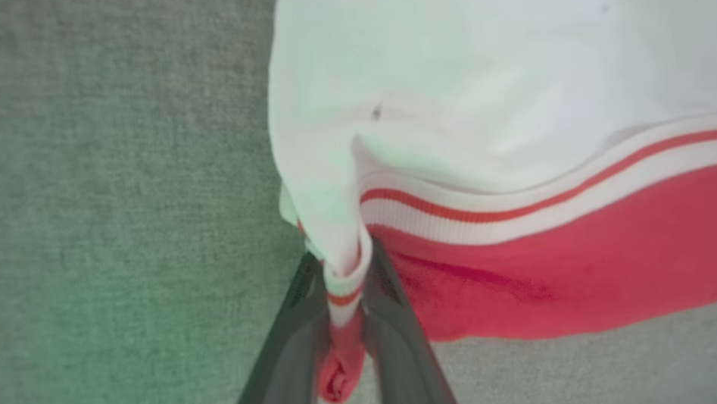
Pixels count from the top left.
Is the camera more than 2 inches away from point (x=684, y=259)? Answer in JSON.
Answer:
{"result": true}
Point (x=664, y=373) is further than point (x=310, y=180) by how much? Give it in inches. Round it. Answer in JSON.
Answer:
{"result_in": 3}
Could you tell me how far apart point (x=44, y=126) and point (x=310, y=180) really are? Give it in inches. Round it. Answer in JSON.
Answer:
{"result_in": 2}
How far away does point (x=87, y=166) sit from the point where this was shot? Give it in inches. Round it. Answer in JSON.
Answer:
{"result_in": 3}
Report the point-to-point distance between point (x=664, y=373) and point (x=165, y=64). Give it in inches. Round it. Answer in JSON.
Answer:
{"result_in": 9}
